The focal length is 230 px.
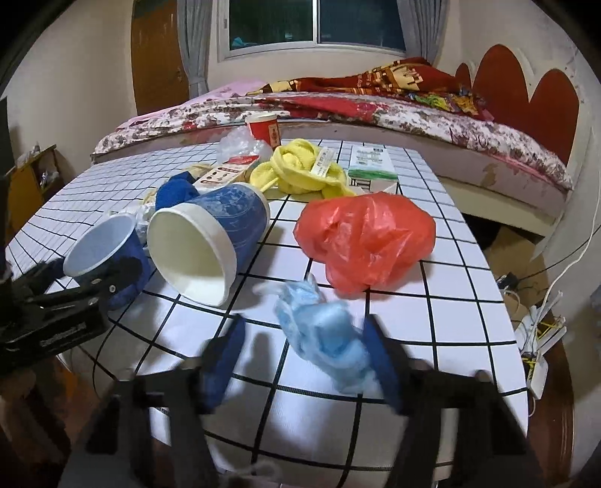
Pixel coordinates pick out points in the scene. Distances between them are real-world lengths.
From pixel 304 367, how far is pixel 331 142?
44.8 cm

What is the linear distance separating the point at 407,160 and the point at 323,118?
9.74 inches

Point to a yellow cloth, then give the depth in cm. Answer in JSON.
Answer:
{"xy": [301, 169], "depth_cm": 23.1}

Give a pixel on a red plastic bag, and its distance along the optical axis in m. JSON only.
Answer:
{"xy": [364, 237], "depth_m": 0.136}

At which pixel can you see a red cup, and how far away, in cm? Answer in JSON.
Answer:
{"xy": [265, 128], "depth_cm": 32.2}

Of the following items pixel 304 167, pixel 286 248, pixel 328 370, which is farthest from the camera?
pixel 304 167

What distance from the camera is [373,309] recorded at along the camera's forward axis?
14.4 centimetres

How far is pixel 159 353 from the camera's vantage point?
0.12 metres

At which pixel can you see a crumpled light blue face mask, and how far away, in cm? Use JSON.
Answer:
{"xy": [327, 338], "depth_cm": 10.3}

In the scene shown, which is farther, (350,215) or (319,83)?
(319,83)

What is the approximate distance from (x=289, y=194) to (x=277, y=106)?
15.14 inches

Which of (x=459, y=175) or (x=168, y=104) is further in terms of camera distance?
(x=168, y=104)

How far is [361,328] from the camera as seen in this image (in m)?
0.13

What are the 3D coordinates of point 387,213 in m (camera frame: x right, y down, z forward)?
(0.054, -0.029, 0.137)

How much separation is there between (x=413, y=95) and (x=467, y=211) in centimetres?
86.3

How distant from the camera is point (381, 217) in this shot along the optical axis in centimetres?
13.6

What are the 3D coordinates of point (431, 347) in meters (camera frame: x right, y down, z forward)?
(0.079, 0.055, 0.119)

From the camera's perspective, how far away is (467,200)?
0.53 m

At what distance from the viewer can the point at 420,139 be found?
17.87 inches

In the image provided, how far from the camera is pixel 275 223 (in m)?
0.22

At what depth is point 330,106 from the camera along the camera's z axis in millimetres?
472

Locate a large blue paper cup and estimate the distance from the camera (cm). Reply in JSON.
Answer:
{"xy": [225, 225], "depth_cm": 13.1}
